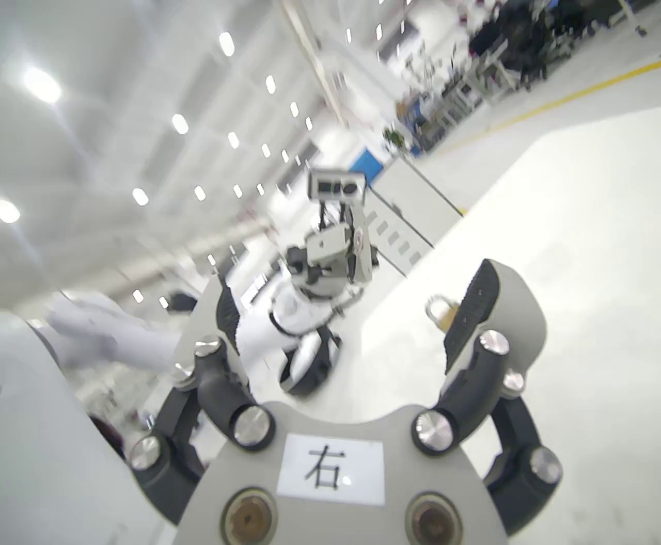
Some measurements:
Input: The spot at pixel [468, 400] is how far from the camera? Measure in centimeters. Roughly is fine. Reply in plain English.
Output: The z-distance from the camera to the spot at pixel [468, 400] is 7 centimeters.
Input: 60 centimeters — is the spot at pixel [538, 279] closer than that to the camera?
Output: Yes.
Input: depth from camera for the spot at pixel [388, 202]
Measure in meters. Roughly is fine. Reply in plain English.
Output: Looking through the camera, the spot at pixel [388, 202] is about 2.09 meters away.
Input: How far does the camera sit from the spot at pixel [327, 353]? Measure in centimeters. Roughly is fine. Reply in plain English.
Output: Relative to the camera, the spot at pixel [327, 353] sits at a depth of 226 centimeters.
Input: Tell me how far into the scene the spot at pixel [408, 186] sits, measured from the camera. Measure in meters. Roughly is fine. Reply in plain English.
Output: The range from the camera to the spot at pixel [408, 186] is 2.07 meters.
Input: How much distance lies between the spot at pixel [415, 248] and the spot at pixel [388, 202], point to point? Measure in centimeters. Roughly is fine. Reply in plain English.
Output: Taking depth into account, the spot at pixel [415, 248] and the spot at pixel [388, 202] are 46 centimeters apart.
